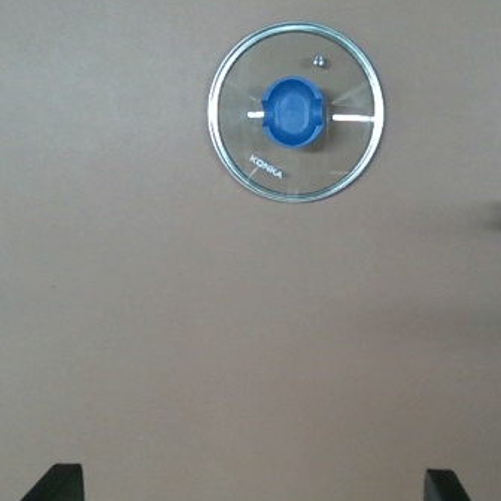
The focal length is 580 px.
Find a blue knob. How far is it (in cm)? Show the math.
Pixel: (294, 120)
Opposite edges: (293, 76), (293, 148)
Apparent size = 148 − 76 = 72 px
Actual size ≈ 6.3 cm
Depth = focal length × actual size / apparent size = 580 × 6.3 / 72 = 50.8 cm
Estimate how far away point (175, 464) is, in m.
0.663
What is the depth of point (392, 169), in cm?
57.9
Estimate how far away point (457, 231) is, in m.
0.590
